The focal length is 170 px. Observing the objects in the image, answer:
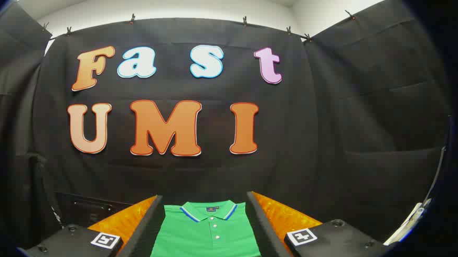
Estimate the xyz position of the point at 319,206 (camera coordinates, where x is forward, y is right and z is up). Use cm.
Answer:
(99.5, 69.9, -65.7)

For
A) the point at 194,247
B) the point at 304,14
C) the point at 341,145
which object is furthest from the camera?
the point at 304,14

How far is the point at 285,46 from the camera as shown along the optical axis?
3.578 ft

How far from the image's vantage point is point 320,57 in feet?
3.40

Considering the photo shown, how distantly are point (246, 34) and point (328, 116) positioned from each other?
86.1 centimetres

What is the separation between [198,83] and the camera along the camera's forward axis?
899 mm

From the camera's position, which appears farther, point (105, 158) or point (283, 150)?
point (283, 150)

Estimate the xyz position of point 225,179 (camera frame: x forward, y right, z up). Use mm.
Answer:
(921, -11, -330)

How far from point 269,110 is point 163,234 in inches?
35.73

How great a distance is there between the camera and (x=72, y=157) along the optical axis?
67.2 centimetres

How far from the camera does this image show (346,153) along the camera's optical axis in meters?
0.89

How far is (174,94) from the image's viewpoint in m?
0.86

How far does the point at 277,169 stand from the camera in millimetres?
1006

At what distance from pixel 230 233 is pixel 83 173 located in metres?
0.93

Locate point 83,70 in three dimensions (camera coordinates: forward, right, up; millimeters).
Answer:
(699, -899, 419)

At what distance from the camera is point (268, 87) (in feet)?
3.34

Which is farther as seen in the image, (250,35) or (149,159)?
(250,35)

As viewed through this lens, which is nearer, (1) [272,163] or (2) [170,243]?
(2) [170,243]

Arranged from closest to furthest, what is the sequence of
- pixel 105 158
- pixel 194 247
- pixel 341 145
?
pixel 194 247 < pixel 105 158 < pixel 341 145

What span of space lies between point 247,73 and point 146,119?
2.177 ft

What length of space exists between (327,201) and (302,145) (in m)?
0.54

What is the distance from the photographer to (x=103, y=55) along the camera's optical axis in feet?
2.45

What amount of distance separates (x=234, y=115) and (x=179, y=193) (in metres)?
0.59
